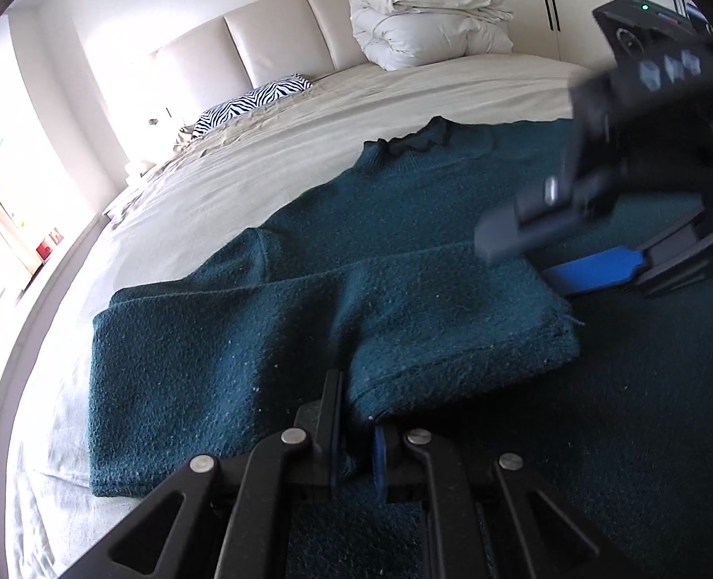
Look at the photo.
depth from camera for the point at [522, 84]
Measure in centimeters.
46.5 centimeters.
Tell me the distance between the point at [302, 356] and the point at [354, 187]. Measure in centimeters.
Close to 18.2 centimeters.
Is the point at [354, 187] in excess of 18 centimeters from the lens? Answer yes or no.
Yes
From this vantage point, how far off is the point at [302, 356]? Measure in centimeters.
The camera is 13.5 centimeters from the point at [302, 356].
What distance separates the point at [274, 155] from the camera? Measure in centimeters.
It's 42.2 centimeters away.
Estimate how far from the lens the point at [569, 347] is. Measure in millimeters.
89 millimeters or so.
